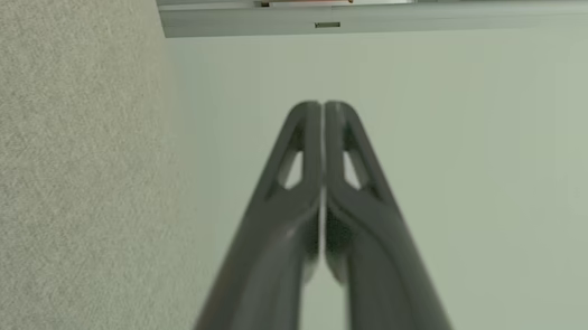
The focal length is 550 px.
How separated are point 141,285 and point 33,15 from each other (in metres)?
0.194

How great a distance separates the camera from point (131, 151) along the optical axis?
35.3cm

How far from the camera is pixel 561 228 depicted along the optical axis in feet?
3.040

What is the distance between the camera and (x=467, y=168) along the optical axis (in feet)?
2.822

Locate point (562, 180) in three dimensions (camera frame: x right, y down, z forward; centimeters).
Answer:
(42.4, 2.4, 86.3)

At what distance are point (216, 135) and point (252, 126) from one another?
2.37 inches

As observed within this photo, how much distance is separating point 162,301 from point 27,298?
173 millimetres

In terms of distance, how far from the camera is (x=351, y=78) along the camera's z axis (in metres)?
0.773

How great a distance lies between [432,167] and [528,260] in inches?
10.95

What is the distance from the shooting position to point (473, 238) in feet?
3.127

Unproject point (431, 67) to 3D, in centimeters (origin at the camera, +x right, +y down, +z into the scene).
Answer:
(19.4, -13.8, 75.5)

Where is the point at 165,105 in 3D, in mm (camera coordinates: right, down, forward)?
(-101, -48, 431)

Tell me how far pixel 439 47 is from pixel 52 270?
0.603 metres

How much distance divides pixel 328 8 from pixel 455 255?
1.682ft

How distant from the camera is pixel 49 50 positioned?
25.5cm

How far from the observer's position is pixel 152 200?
394 millimetres

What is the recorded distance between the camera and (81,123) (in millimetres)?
288

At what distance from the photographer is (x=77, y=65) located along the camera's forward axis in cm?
28.1
